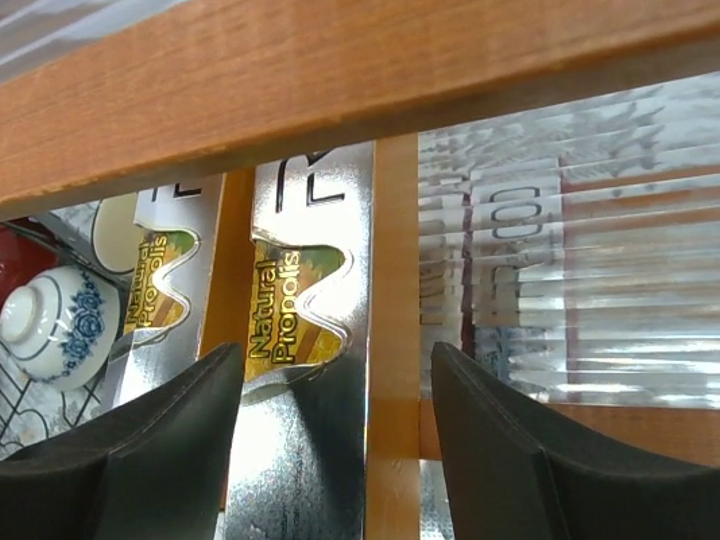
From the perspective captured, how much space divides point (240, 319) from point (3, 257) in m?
0.43

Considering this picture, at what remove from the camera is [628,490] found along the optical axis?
4.7cm

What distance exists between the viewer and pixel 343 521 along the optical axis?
0.451ft

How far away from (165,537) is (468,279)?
221 millimetres

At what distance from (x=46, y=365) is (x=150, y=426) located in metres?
0.42

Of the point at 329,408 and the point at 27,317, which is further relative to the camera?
the point at 27,317

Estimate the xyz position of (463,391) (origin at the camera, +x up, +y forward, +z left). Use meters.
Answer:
(-0.025, 0.111, -0.022)

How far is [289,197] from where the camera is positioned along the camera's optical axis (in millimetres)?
175

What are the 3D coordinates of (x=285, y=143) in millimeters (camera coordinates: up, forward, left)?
(14, 60, 9)

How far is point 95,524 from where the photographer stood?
5.9cm

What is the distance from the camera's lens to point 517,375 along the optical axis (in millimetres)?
257

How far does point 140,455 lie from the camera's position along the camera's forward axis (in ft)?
0.24

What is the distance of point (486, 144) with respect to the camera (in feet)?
1.06

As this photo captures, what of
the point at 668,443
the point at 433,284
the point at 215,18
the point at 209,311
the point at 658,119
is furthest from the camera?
the point at 658,119

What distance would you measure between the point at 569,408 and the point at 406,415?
0.160 feet

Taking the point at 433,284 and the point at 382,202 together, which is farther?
the point at 433,284

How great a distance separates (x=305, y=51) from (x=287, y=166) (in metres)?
0.12

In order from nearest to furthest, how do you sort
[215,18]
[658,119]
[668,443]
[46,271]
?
[215,18] < [668,443] < [658,119] < [46,271]

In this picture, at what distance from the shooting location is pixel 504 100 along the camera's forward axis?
0.166 feet

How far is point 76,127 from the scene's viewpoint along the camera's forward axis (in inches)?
2.95

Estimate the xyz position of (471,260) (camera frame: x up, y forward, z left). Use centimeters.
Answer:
(0.5, 28.4, -5.9)

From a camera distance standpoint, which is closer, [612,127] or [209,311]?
[209,311]

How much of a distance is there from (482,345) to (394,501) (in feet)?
0.43
